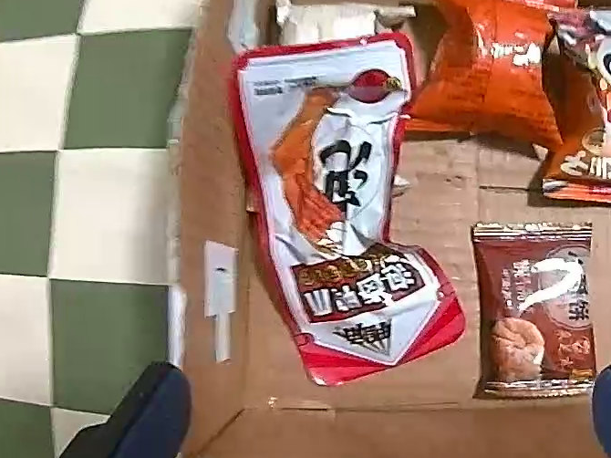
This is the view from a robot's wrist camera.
Input: Would the orange bag at (490, 66) be right of centre in a horizontally flipped copy of this image?
Output: No
Input: If x-coordinates increased from the right edge toward the left edge, would the red-and-white pouch have a lower x-coordinate than the brown packet at (532, 311)?
Output: No
Input: If a banner gradually covered the image from the top down, which of the brown packet at (532, 311) or the white packet at (330, 16) would be hidden first?
Output: The white packet
Input: Suppose another picture is butted against this photo's left edge. Is the brown packet at (532, 311) nearer that shared border than the opposite edge?
Output: No
